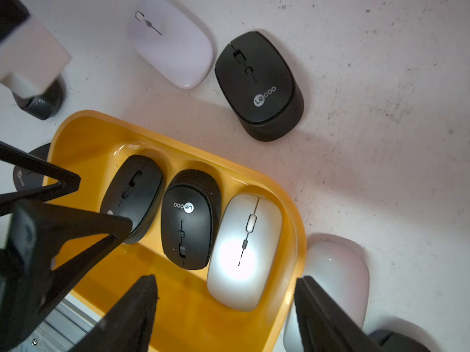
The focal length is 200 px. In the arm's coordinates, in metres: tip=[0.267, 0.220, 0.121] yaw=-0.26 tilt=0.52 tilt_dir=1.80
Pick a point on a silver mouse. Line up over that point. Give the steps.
Silver mouse: pixel (243, 258)
Where the gripper would land: (257, 234)
Gap right in the picture ≈ -0.013 m
Gap up in the picture ≈ -0.022 m
Picture right, in the arm's axes = (cos(yaw), sin(yaw)) = (cos(-0.26), sin(-0.26)) = (0.966, -0.257)
Picture up, in the arm's axes = (-sin(yaw), cos(yaw)) = (0.257, 0.966)
Move = gap right · picture right + gap up · picture up = -0.013 · (0.966, -0.257) + (-0.022) · (0.257, 0.966) = (-0.018, -0.018) m
New position = tip + move = (0.267, 0.220) + (-0.018, -0.018) = (0.249, 0.202) m
Length of the move = √((-0.018)² + (-0.018)²) = 0.025 m
Already lined up (within 0.02 m)? 0.025 ≥ 0.02, so no
